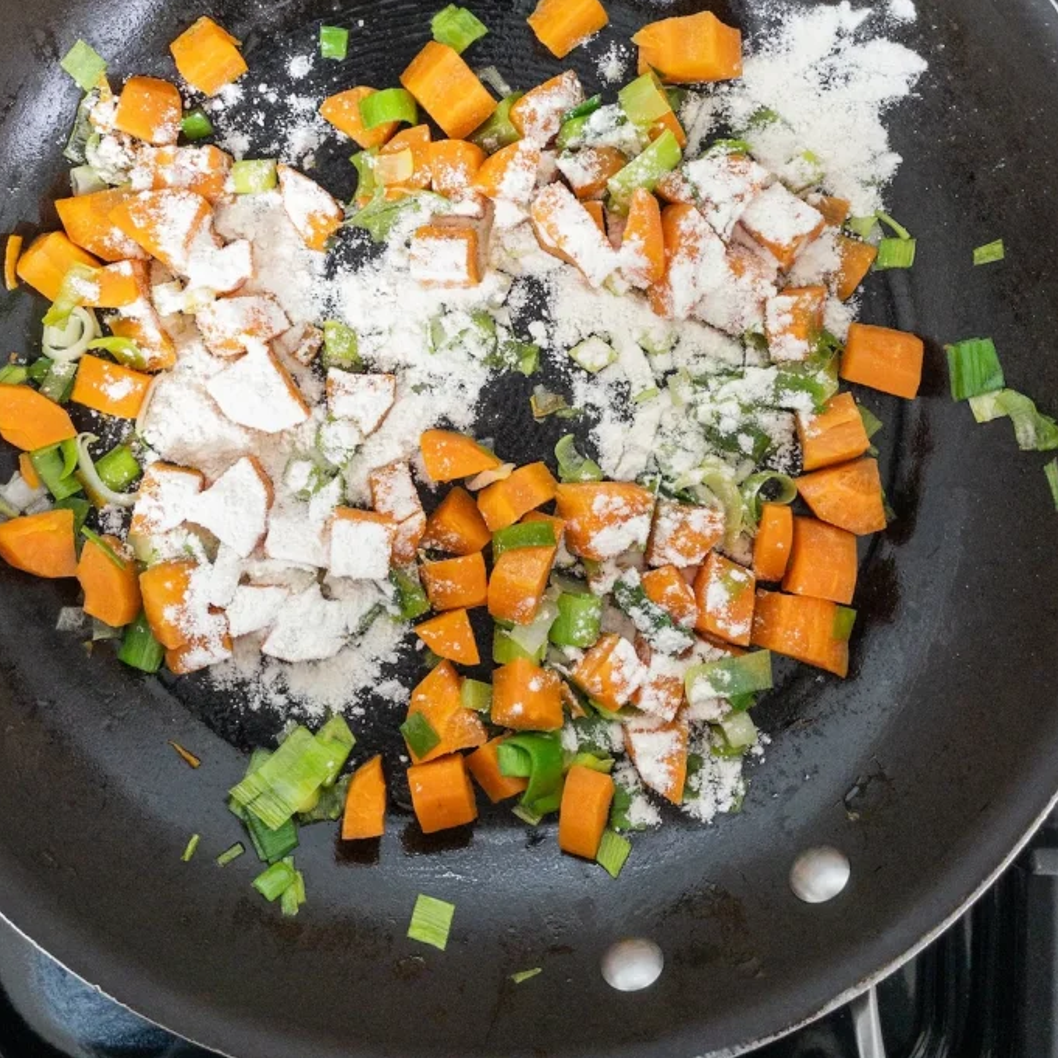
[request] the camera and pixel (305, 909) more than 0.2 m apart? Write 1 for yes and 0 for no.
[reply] 1
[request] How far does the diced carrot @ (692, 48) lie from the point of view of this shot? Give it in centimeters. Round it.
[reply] about 32 cm
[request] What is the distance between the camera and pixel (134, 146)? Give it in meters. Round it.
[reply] about 0.33 m
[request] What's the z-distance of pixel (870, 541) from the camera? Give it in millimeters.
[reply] about 335 mm
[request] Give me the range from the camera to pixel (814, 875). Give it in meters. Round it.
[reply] about 0.32 m
